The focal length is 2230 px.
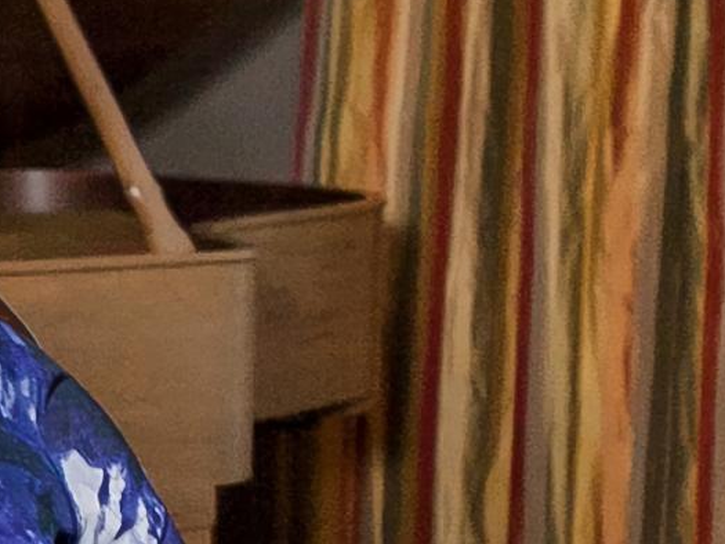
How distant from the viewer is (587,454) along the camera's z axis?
11.6ft

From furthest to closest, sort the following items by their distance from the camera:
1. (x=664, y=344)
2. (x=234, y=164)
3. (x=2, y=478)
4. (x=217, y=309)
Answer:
(x=234, y=164), (x=664, y=344), (x=217, y=309), (x=2, y=478)

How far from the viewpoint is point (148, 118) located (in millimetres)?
4307

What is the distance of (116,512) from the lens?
1.51 m

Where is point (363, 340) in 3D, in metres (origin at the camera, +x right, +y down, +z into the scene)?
(0.00, 0.10, 3.20)

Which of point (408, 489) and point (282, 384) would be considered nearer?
point (282, 384)

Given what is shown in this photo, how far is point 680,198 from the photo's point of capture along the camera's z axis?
3.46m

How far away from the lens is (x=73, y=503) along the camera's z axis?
4.93 feet

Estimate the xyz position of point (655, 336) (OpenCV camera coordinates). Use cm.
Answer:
(45, 10, 348)

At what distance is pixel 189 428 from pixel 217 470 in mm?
74

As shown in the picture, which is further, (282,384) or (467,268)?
(467,268)

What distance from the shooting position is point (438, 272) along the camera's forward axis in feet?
12.0

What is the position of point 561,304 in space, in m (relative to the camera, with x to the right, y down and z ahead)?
(0.31, 0.05, 3.51)

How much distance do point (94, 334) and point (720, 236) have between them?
1.19 meters

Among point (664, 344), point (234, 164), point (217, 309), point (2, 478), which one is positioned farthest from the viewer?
point (234, 164)

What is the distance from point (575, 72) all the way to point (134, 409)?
3.67 ft

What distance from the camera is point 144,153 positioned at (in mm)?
4396

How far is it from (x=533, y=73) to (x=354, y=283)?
60 centimetres

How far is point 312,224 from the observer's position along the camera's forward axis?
9.91 feet

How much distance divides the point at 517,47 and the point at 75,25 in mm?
942

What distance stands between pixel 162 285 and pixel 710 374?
1.10 meters

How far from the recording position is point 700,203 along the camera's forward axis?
3434mm

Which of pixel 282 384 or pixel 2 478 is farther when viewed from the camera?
pixel 282 384
